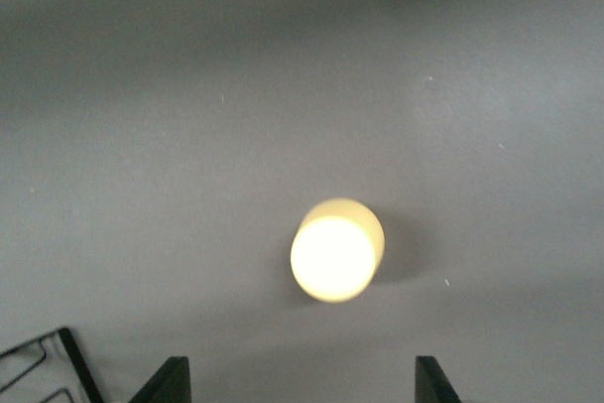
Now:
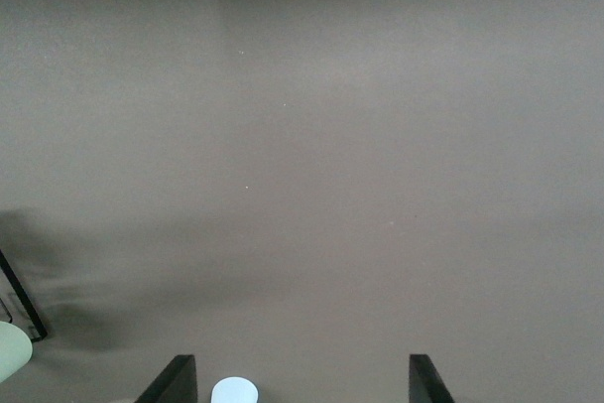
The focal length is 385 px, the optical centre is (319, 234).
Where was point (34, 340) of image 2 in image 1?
out of view
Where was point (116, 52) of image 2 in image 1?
[249, 109]
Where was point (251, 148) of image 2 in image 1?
[450, 219]
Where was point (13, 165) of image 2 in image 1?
[118, 282]
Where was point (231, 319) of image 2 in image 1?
out of view
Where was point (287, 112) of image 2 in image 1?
[505, 156]
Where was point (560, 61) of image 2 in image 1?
out of view
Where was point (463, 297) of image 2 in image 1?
out of view
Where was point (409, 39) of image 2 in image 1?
out of view
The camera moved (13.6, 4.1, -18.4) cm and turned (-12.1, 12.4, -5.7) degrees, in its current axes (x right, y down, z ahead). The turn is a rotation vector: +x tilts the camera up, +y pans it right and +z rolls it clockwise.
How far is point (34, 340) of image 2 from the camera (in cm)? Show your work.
Same point in image 1: out of view, so can't triangulate
Depth by eye ≈ 57.0 cm
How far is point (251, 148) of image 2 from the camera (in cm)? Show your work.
Same point in image 1: (450, 219)
Lens distortion: small
Without the rotation = (450, 219) rotated by (12.1, -12.4, 5.7) degrees = (369, 147)
Disparity in x = 369 - 251 = 118 px
Pixels from centre = 369 - 319 = 50 px
Depth = (focal length * move right - pixels from centre * move ahead) / disparity = (385 * 13.6 - 50 * (-18.4)) / 118 = (5236 - (-920)) / 118 = 6156 / 118 = 52.2 cm
